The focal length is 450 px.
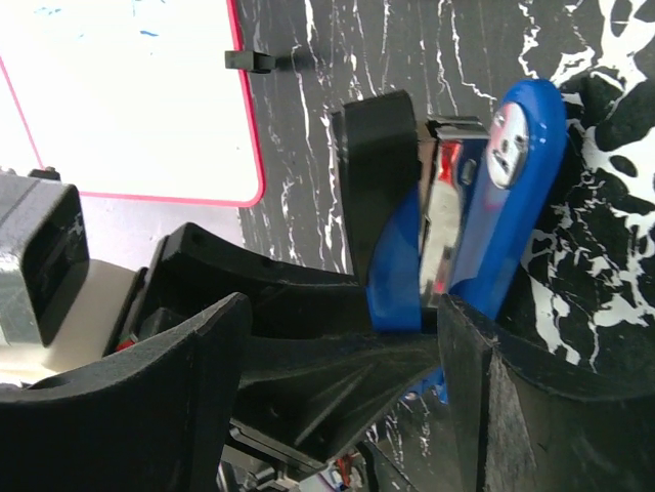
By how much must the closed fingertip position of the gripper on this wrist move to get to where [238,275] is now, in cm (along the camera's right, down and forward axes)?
(-4.2, -0.7, 4.3)

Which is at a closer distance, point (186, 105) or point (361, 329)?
point (361, 329)

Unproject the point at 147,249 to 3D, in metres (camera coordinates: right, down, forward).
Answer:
(-0.266, 0.005, 0.685)

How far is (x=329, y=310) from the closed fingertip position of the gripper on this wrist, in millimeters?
55

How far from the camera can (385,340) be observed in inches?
6.97

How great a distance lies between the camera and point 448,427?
10.36 inches

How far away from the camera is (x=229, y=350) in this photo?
0.13 metres

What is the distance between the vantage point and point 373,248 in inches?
5.92

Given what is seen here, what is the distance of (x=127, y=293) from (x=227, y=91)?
230 millimetres

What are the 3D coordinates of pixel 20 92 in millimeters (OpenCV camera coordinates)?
(-311, -156, 478)

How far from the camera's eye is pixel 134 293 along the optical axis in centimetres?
18.2

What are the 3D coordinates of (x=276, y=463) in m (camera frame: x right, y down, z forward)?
(-0.021, 0.093, 0.190)

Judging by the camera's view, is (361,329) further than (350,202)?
Yes

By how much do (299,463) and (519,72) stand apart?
0.593 feet

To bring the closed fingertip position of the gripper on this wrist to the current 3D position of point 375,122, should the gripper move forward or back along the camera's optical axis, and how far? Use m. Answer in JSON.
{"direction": "back", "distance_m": 0.021}

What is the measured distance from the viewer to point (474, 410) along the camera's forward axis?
0.10m

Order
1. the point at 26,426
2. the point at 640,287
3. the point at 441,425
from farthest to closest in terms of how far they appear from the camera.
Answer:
the point at 441,425
the point at 640,287
the point at 26,426

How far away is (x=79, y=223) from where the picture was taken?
172 mm

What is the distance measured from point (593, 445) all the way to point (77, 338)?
0.16 m

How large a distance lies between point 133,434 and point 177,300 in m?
0.11

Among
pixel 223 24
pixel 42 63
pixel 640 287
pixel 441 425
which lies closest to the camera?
pixel 640 287

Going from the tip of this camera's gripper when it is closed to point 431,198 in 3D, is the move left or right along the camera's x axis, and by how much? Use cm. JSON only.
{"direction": "right", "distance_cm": 3.1}

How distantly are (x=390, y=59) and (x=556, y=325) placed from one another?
0.15 m

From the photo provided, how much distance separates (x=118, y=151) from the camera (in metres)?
0.45

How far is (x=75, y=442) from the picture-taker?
0.204 ft

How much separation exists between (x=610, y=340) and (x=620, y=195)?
0.171 feet

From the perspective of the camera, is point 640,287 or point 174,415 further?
point 640,287
